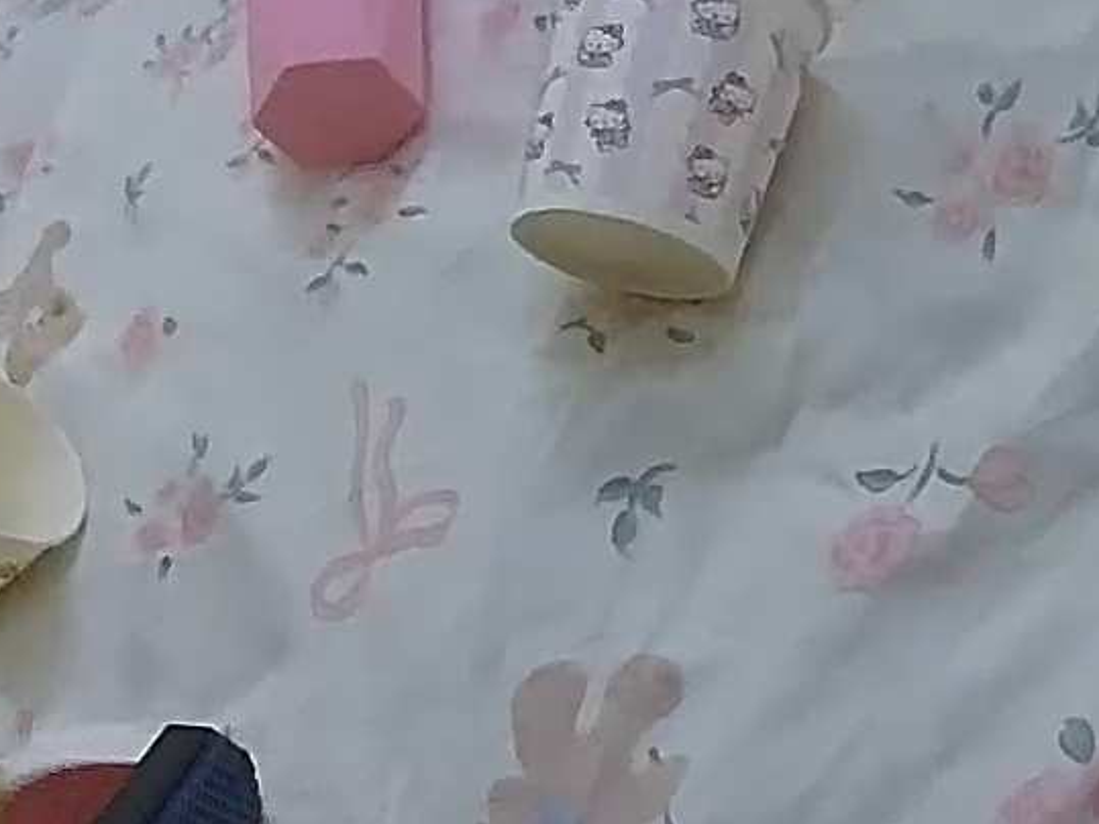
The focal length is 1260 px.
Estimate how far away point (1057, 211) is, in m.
0.268
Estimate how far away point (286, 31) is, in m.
0.354
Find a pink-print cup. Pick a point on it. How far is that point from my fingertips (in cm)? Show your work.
Where the fingertips would meet: pixel (742, 735), depth ≈ 12.9 cm
Pink-print cup: pixel (686, 31), depth ≈ 27.1 cm
Forward = object depth - fingertip depth = 27.1 - 12.9 = 14.2 cm
Right of the fingertips ≈ -1.1 cm
Down from the fingertips ≈ -11.6 cm
Straight-line distance = sqrt(forward^2 + right^2 + down^2) = sqrt(14.2^2 + (-1.1)^2 + (-11.6)^2) = 18.4 cm
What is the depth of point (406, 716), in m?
0.284
